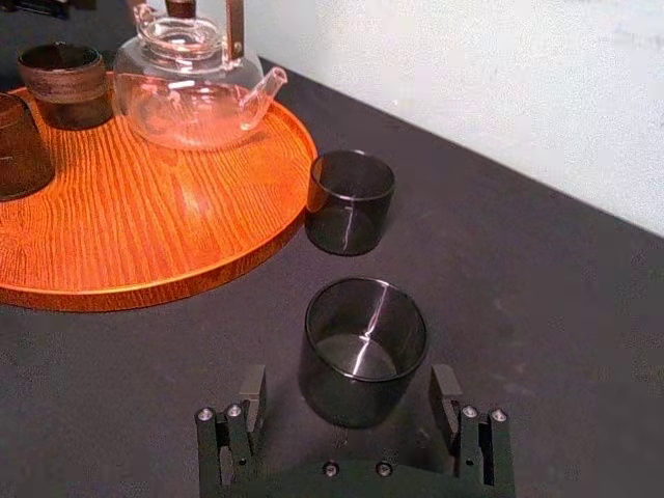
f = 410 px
Point (66,285) appears at a camera distance of 269 mm.
Point (147,117) has a depth from the camera of 366 mm.
The scene depth at point (258,155) is 407 mm.
From the camera's viewpoint, the farther of point (551,332) and point (149,94) is point (149,94).
Measured from the camera, the closer of point (190,370) and point (187,223) is point (190,370).
The 3D distance between point (190,370) and point (147,117) comes to 243 mm.
